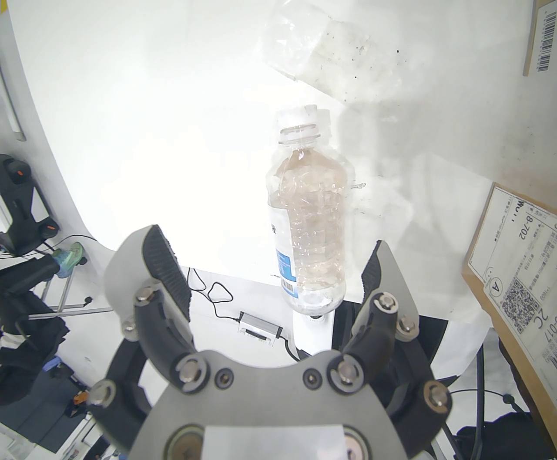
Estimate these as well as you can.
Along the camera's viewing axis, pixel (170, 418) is 5.1 cm out.
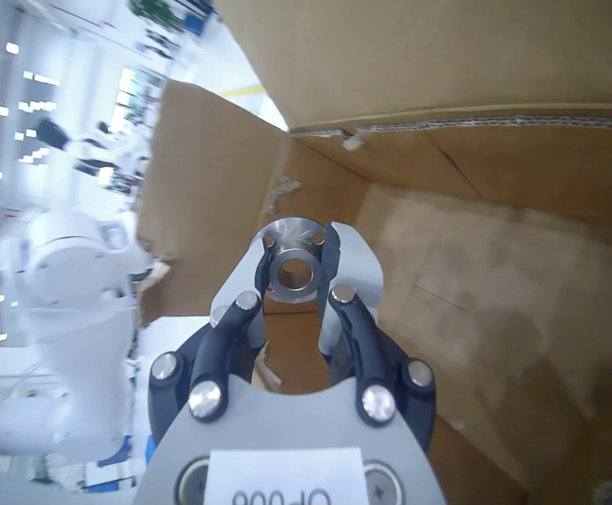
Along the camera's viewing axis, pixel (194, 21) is 419.0 cm out.
